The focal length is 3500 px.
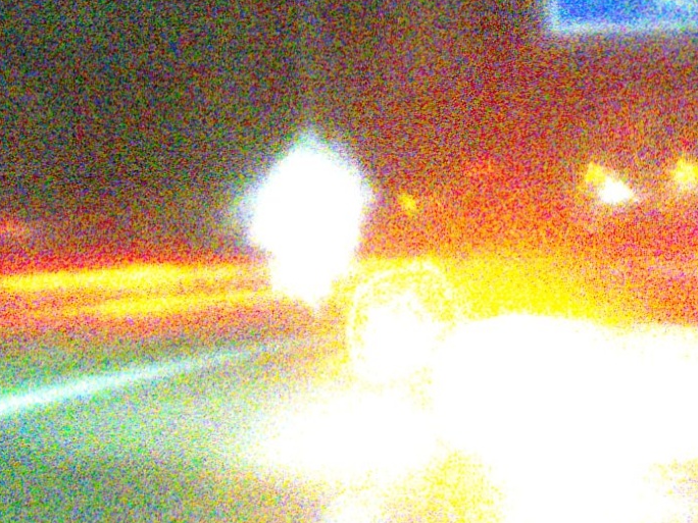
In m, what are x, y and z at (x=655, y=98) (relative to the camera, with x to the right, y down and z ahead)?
(5.31, -2.82, 61.25)

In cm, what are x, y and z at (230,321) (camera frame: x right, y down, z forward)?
(-210, 107, 6202)

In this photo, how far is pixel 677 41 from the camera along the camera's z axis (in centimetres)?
6115

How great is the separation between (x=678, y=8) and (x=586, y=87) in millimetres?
2067

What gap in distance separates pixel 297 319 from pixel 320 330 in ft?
1.52

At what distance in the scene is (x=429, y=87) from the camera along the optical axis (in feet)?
204

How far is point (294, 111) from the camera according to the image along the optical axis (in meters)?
62.1

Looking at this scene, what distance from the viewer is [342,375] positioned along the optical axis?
204 feet

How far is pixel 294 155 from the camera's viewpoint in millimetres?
62060

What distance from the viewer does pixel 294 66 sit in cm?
6196

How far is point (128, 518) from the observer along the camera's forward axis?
18207 millimetres

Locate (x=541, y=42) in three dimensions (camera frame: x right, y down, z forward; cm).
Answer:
(335, -379, 6141)

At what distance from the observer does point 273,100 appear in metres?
62.2

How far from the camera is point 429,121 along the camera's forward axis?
6211 cm

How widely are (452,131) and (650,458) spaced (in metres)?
47.0
